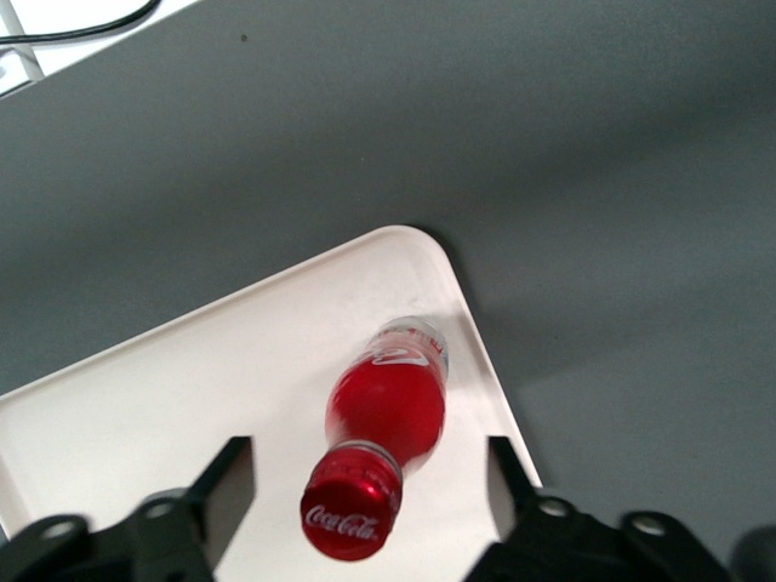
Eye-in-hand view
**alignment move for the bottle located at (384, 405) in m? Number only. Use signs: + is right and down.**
0.006, -0.007

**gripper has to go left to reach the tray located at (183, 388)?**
yep

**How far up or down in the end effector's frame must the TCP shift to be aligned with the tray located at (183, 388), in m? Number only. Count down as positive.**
0.034

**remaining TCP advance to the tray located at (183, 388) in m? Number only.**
0.161

